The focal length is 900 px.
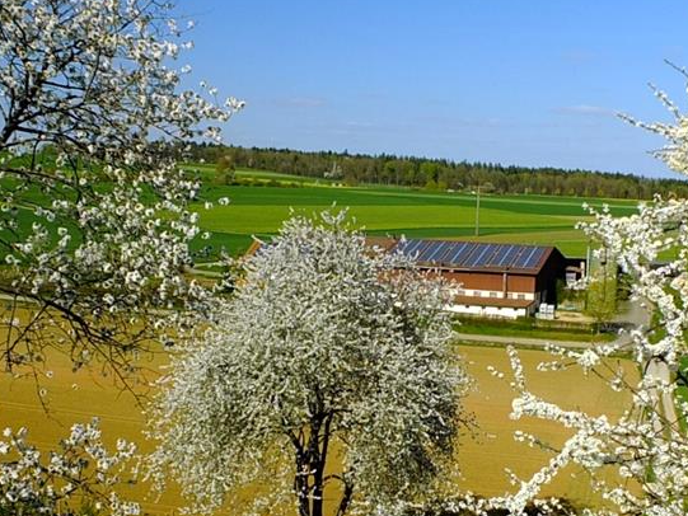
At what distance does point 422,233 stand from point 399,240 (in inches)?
2011

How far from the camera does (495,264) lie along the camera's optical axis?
56.7 metres

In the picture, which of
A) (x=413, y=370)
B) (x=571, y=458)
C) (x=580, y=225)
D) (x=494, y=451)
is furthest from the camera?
(x=494, y=451)

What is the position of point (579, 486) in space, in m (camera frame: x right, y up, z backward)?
(6.59, -6.36, -24.67)

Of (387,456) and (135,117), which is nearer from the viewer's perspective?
(135,117)

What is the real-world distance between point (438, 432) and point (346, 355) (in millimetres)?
2830

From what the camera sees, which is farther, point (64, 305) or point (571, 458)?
point (64, 305)

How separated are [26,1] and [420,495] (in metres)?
15.7

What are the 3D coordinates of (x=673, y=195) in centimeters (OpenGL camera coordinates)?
(155, 29, -406)

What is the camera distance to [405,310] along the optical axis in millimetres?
21082

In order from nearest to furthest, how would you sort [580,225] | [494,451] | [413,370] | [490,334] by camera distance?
[580,225] → [413,370] → [494,451] → [490,334]

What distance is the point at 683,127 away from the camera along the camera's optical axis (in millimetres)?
3666

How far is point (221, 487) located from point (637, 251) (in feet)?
58.6

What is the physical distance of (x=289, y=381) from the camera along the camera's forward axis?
1956 cm

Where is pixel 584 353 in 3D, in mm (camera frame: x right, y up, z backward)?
(912, -364, -3331)

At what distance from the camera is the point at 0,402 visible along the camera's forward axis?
31.5 m

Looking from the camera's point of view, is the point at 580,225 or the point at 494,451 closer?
the point at 580,225

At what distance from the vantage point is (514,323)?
2087 inches

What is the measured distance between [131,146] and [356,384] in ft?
45.3

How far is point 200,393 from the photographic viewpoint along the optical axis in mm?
20204

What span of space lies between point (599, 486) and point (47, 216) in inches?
173

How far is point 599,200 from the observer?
5399 mm

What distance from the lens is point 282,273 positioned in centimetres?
2045
